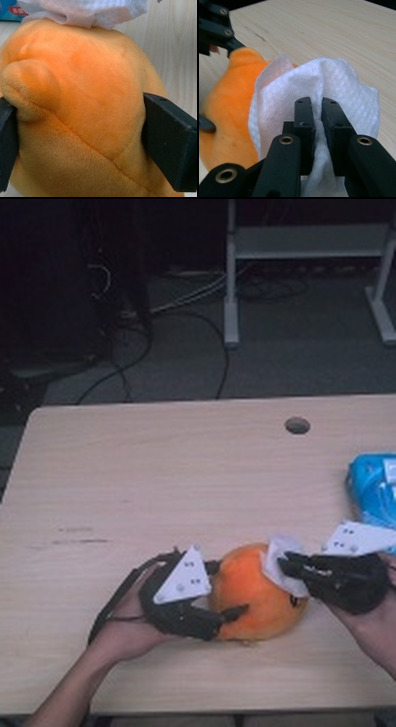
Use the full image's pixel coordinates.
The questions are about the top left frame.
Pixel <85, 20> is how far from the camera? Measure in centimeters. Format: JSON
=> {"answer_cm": 9.2}
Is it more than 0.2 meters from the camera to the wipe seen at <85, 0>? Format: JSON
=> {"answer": false}
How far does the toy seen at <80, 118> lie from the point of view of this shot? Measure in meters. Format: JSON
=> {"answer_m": 0.077}
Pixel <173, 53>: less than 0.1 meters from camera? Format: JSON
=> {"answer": false}
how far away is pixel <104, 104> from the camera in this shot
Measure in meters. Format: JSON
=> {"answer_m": 0.080}
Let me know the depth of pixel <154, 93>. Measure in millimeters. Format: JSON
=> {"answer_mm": 107}
